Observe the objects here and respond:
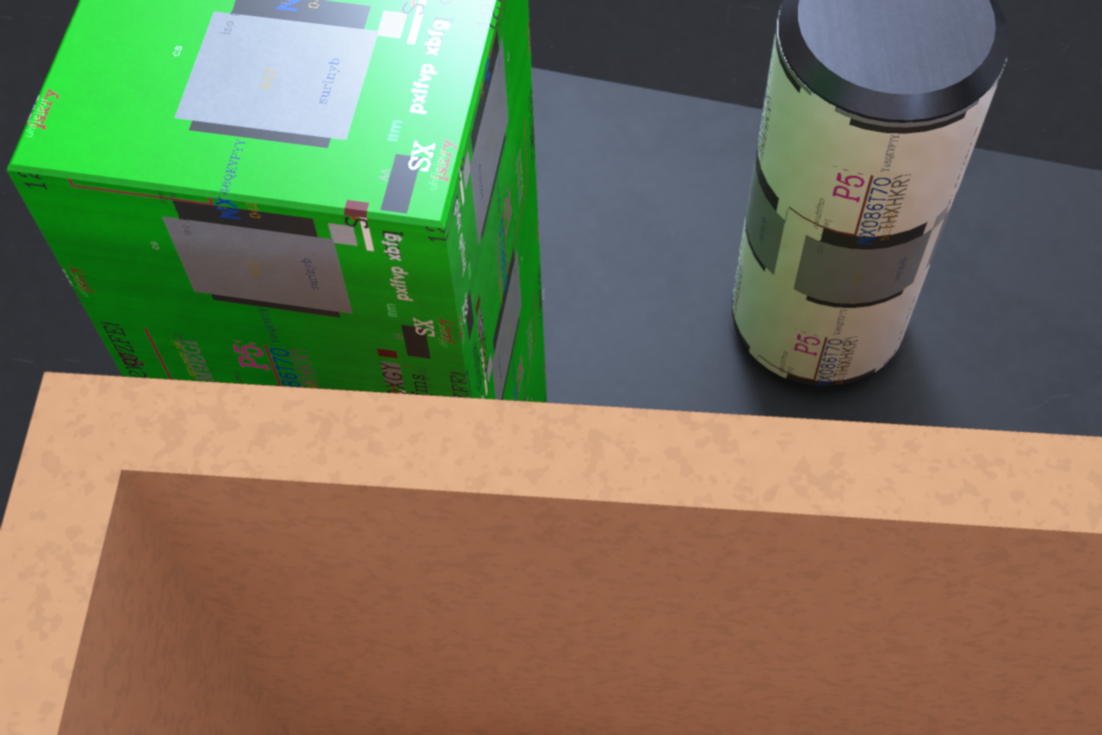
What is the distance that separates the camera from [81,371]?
58.43 inches

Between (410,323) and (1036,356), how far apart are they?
26.0cm

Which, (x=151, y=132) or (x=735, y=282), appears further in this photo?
(x=735, y=282)

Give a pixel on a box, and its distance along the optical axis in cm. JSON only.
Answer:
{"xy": [298, 192], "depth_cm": 23.0}

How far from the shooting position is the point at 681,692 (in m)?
0.260

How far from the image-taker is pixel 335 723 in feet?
0.971

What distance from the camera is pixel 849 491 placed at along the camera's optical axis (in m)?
0.191

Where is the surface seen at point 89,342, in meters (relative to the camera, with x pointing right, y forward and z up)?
(-0.466, 1.500, 0.026)

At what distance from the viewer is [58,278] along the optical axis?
60.57 inches

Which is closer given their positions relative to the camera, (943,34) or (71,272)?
(71,272)

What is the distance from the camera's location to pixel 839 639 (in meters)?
0.229

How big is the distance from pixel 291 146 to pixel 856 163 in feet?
0.526

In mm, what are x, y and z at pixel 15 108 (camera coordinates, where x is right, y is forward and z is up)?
(-593, 1648, 287)

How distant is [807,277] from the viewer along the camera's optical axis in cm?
39.5

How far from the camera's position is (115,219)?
242mm

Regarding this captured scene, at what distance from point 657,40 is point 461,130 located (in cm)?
148.7

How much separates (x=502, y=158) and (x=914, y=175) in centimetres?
12.2

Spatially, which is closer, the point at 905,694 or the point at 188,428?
the point at 188,428
